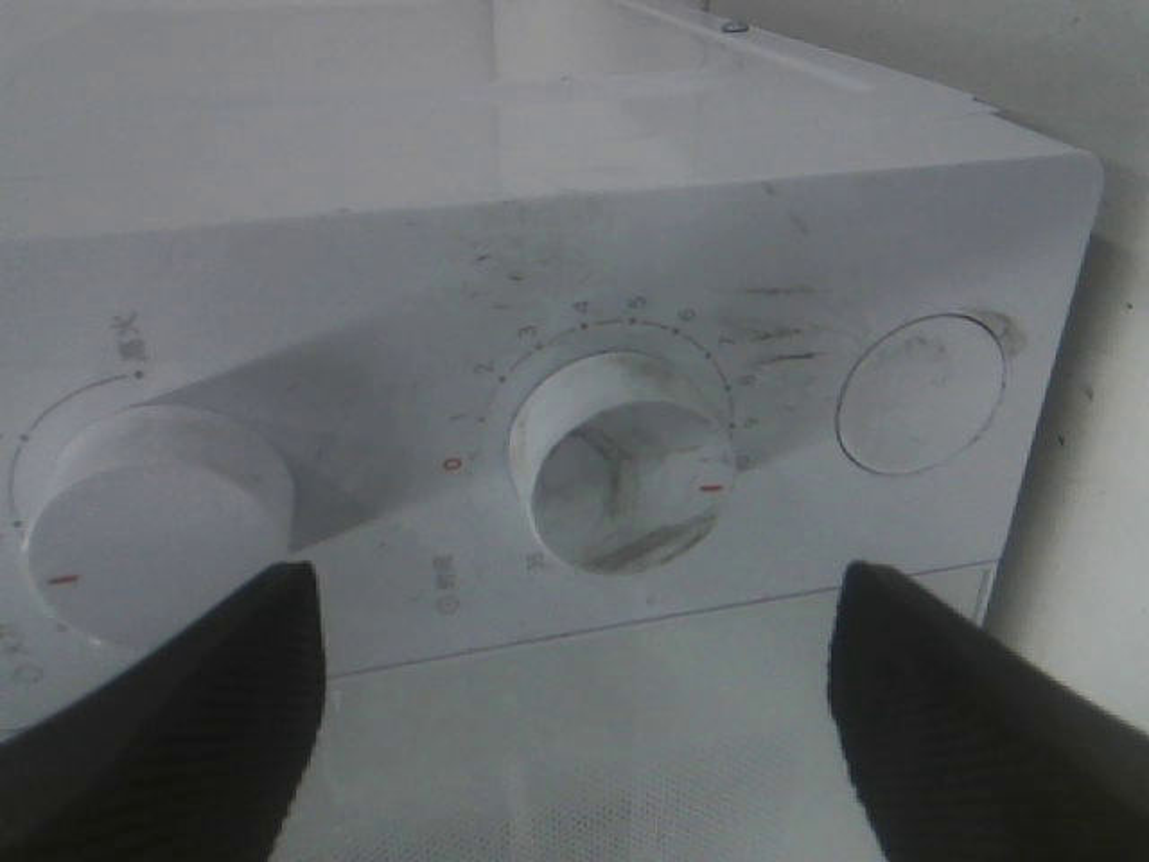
Horizontal direction for moving the knob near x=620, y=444 to the round button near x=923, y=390? (left/right)
Right.

width of the round button less than 0.02 m? True or false?
False.

With an aperture of 0.08 m, is the gripper wide enough for the knob? True or false?
True.

